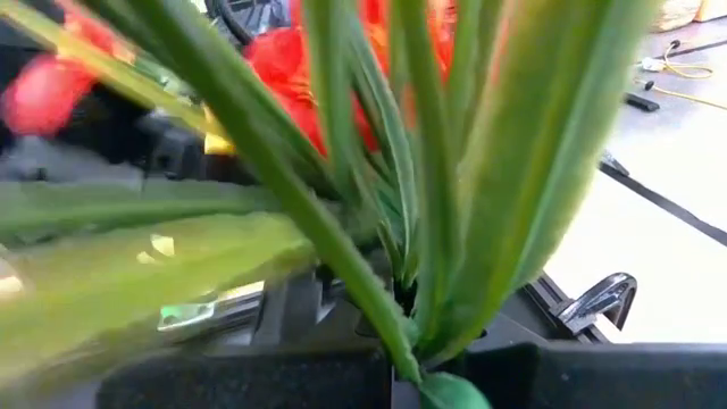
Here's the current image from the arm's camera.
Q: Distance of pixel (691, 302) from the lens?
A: The depth is 125.9 cm.
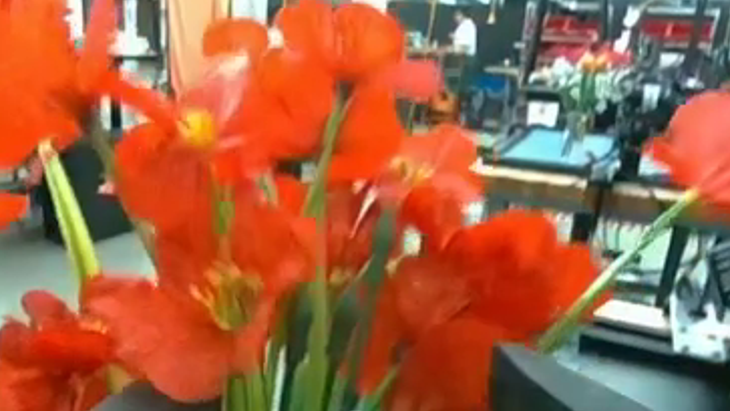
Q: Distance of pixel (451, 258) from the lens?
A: The depth is 11.8 cm.
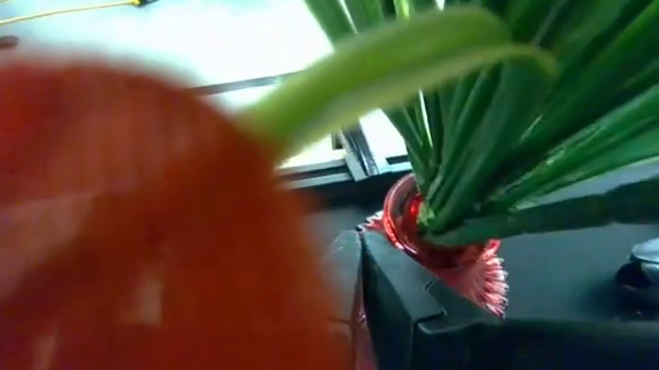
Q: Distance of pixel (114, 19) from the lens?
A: The depth is 227.8 cm.
